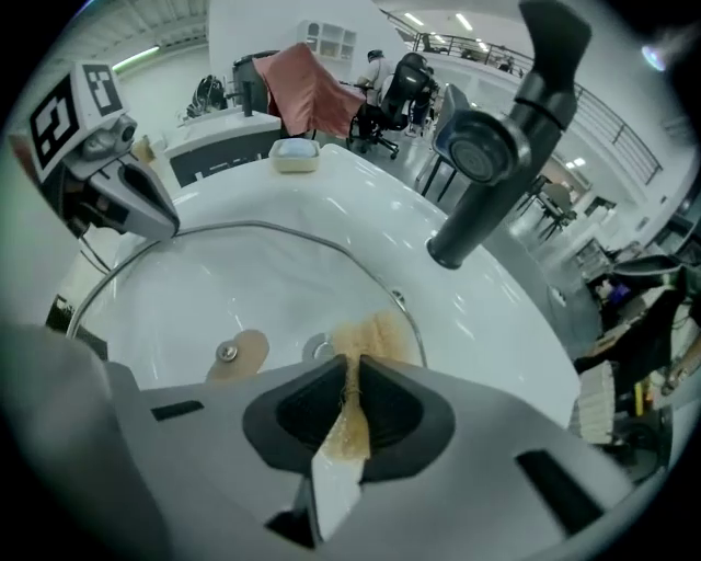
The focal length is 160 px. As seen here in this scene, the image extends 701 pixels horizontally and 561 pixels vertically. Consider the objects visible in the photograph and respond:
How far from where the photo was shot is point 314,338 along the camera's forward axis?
7.96 inches

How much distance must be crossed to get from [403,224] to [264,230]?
0.172 metres

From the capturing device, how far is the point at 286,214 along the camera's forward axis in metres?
0.197

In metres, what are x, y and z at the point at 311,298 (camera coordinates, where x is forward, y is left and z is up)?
(0.218, 0.056, -0.028)

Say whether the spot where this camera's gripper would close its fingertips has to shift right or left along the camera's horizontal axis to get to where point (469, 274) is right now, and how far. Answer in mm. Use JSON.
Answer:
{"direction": "right", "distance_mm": 128}

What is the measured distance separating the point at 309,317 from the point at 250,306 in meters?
0.078

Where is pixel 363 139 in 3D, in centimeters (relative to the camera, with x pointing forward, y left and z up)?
(160.1, -11.8, 161.7)

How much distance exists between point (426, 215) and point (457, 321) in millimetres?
131

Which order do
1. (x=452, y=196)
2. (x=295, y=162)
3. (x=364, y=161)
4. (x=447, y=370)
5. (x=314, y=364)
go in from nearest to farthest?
(x=314, y=364)
(x=447, y=370)
(x=295, y=162)
(x=364, y=161)
(x=452, y=196)

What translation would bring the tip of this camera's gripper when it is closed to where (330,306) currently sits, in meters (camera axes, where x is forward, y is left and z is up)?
(0.110, 0.023, 0.015)

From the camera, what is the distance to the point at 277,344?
18.9 centimetres

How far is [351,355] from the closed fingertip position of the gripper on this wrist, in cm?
0.7

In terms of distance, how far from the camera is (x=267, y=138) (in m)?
0.443

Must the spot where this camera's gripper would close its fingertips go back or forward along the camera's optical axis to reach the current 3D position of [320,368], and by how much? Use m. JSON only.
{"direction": "back", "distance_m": 0.022}

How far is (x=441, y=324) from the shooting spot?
5.12 inches

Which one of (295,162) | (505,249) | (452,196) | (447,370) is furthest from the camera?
(452,196)

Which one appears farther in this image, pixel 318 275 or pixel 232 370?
pixel 318 275

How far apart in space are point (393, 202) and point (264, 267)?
191 mm

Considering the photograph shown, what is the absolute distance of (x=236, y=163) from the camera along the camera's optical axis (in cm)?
44.3

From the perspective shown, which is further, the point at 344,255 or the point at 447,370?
the point at 344,255

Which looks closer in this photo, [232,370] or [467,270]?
[232,370]

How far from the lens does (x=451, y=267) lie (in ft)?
0.496

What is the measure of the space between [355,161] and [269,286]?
23.5 centimetres

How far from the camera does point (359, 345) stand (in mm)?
114

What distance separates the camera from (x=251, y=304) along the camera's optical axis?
19.1 cm

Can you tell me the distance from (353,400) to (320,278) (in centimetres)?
15.7

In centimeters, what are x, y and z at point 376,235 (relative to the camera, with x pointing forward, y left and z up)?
(17.4, -2.5, 4.6)
